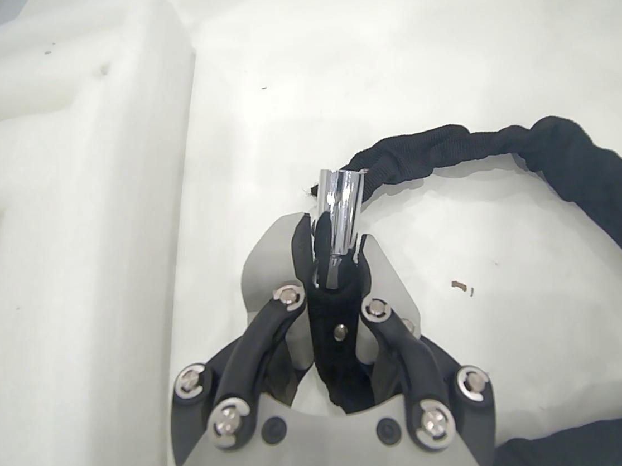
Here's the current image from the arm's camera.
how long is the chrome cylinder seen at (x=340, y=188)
50 mm
